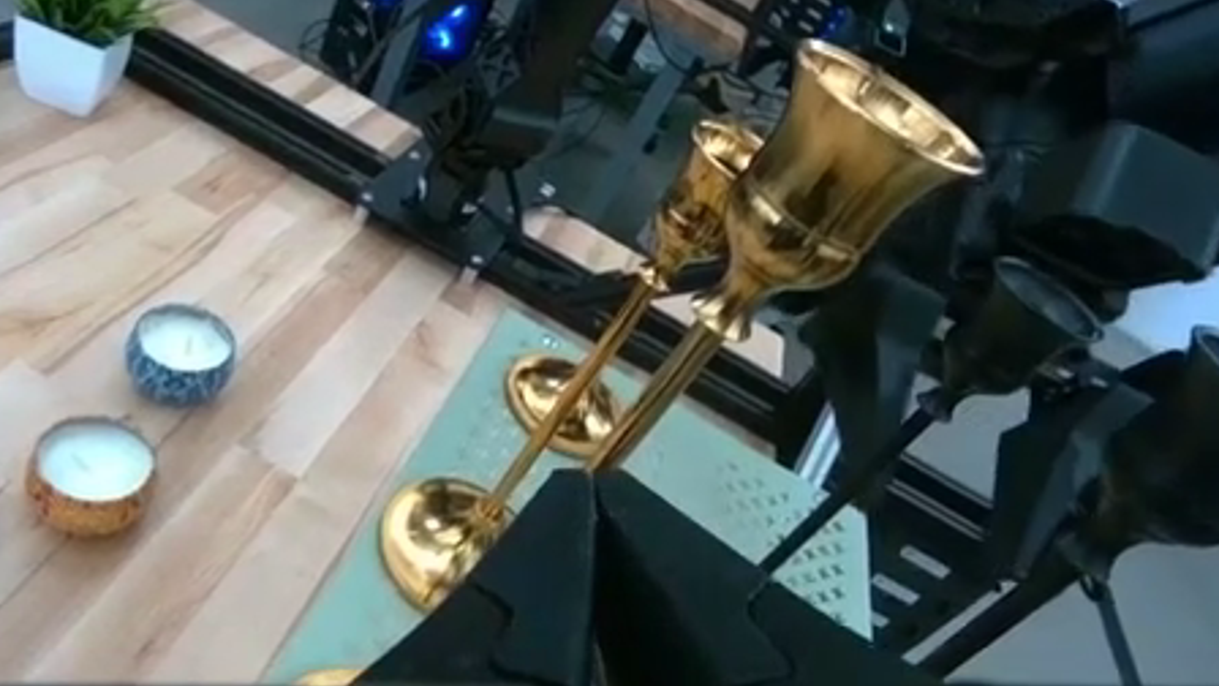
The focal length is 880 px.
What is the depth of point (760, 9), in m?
2.055
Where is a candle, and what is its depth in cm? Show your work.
Position in the image: (88, 477)
Opposite edges: (91, 420), (91, 534)
Span in pixels = 534 - 420 = 114 px
Real span ~ 6.4 cm
Distance = focal length * real span / span in pixels = 880 * 6.4 / 114 = 49.4 cm
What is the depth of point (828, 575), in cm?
45.7
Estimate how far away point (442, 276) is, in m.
0.803
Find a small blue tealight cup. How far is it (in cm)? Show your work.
Position in the image: (178, 338)
Opposite edges: (126, 356), (235, 356)
Span in pixels = 235 - 126 = 109 px
Real span ~ 6.4 cm
Distance = focal length * real span / span in pixels = 880 * 6.4 / 109 = 51.7 cm
